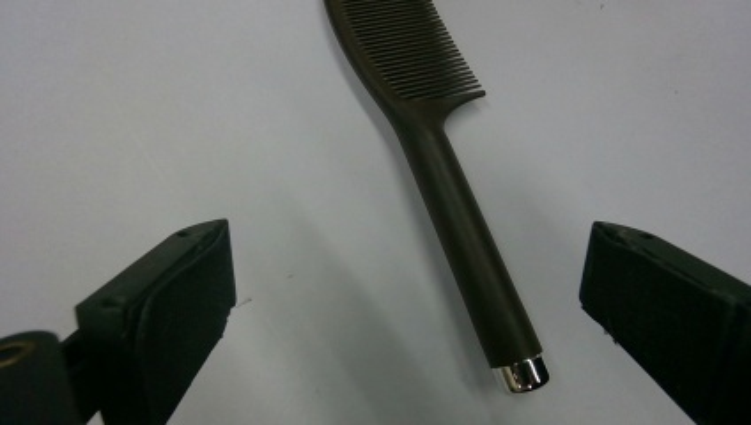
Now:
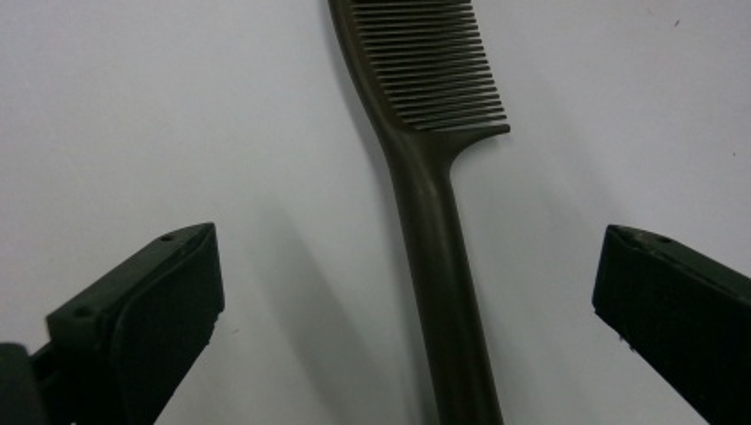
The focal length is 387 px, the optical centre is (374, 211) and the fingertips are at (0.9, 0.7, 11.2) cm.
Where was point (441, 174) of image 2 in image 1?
[437, 127]
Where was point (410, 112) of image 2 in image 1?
[403, 87]
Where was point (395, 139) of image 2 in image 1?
[395, 107]
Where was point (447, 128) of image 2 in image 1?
[434, 97]
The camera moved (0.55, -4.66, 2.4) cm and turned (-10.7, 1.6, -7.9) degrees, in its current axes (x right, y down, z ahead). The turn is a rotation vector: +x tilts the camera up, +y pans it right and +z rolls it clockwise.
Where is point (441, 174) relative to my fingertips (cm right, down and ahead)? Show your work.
Match in image 1: (437, 127)
Lens distortion: small
With the camera's turn undone = (437, 127) rotated by (10.7, -1.6, 7.9) degrees = (446, 58)
Parallax in y = 58 - 174 = -116 px
Pixels from centre = 58 - 211 = -153 px
Depth = (focal length · move down - pixels from centre · move ahead) / parallax = (387 · (-4.66) - (-153) · 2.4) / (-116) = (-1803.42 - (-367.2)) / (-116) = -1436.22 / (-116) = 12.4 cm
Right of the camera = (x - centre x) · depth / focal length = (441 - 374) · 12.4 / 387 = 2.1 cm
Down from the camera = (y - centre y) · depth / focal length = (174 - 211) · 12.4 / 387 = -1.2 cm
Offset = (right, down, depth) - fingertips = (2.1, -1.2, 12.4) - (0.9, 0.7, 11.2) = (1.2, -1.9, 1.2) cm
Would closing now pinch that exact spot? no
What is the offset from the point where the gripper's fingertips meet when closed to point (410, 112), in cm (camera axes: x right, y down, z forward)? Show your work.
Match in image 1: (403, 87)
Lens distortion: small
With the camera's turn undone = (403, 87) rotated by (10.7, -1.6, 7.9) degrees = (417, 7)
Parallax in y = 7 - 112 = -105 px
Pixels from centre = 7 - 211 = -204 px
Depth = (focal length · move down - pixels from centre · move ahead) / parallax = (387 · (-4.66) - (-204) · 2.4) / (-105) = (-1803.42 - (-489.6)) / (-105) = -1313.82 / (-105) = 12.5 cm
Right of the camera = (x - centre x) · depth / focal length = (410 - 374) · 12.5 / 387 = 1.2 cm
Down from the camera = (y - centre y) · depth / focal length = (112 - 211) · 12.5 / 387 = -3.2 cm
Offset = (right, down, depth) - fingertips = (1.2, -3.2, 12.5) - (0.9, 0.7, 11.2) = (0.3, -3.9, 1.3) cm
Would closing now pinch that exact spot? no
